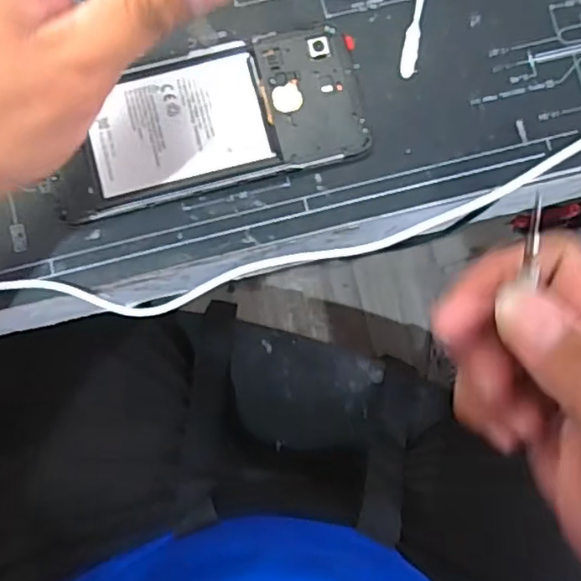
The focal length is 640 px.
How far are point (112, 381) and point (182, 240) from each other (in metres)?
0.212

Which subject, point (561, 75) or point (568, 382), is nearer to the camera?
point (568, 382)

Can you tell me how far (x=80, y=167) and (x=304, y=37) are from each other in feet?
0.426

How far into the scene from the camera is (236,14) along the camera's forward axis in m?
0.327

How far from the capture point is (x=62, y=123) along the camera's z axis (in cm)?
20.1

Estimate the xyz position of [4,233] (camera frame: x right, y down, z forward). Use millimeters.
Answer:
(-142, -28, 313)

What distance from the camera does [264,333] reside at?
62.0 centimetres

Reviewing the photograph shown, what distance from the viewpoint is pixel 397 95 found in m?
0.328

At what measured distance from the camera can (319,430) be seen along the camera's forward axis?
1.958ft

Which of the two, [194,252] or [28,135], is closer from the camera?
[28,135]

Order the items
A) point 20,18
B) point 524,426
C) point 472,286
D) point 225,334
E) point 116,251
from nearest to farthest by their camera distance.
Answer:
point 20,18, point 472,286, point 524,426, point 116,251, point 225,334

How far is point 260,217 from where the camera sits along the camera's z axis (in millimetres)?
322

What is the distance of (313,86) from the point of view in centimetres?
31.8

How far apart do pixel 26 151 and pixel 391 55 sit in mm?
202

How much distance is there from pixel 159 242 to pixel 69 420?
22.5cm

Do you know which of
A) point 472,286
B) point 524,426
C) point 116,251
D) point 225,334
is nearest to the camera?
point 472,286

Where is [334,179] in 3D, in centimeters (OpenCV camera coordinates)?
(2.2, -5.6, 32.4)

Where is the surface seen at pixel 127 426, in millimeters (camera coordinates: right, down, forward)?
(-121, 99, 476)

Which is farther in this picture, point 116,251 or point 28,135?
point 116,251

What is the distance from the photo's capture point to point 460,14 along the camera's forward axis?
0.333 metres

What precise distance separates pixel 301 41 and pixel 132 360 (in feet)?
0.981

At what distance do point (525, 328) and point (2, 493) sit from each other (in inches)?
16.24

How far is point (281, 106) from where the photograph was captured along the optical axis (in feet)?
1.039
